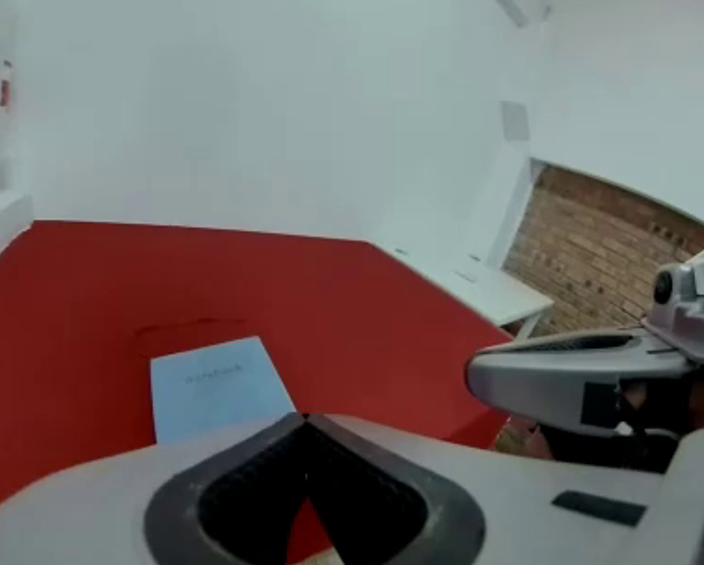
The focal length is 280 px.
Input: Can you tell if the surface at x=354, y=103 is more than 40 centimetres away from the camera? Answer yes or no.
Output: yes
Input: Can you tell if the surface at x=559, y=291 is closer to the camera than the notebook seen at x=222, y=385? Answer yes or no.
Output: no
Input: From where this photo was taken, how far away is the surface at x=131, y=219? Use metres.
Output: 0.641
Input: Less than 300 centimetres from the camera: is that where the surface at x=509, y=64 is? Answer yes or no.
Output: yes
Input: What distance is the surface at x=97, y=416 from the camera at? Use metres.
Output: 0.208
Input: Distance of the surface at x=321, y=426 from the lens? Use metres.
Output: 0.099
